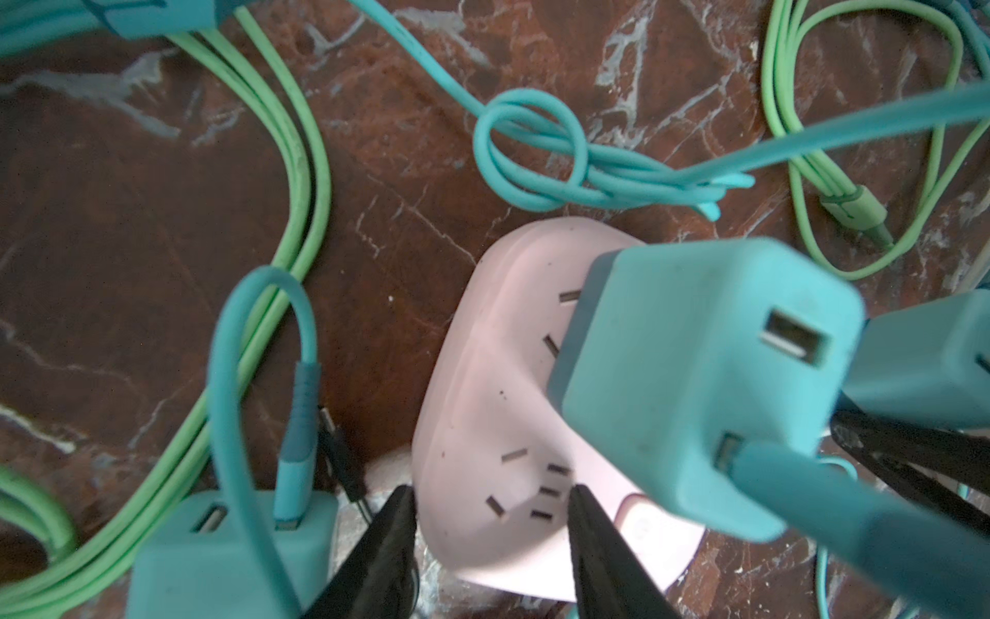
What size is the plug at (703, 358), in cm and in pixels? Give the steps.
Real size ≈ 3.7 cm
Edges: (651, 497), (748, 239)
Size in the image = √((748 − 651)² + (497 − 239)²) = 276 px
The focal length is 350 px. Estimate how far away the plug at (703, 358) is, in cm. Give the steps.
Depth = focal length × real size ÷ size in the image = 350 × 3.7 ÷ 276 = 4.7 cm
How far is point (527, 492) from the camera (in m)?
0.093
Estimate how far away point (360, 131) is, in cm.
10.2
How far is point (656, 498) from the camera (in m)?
0.051
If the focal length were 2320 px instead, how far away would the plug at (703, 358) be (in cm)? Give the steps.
Depth = focal length × real size ÷ size in the image = 2320 × 3.7 ÷ 276 = 31.1 cm
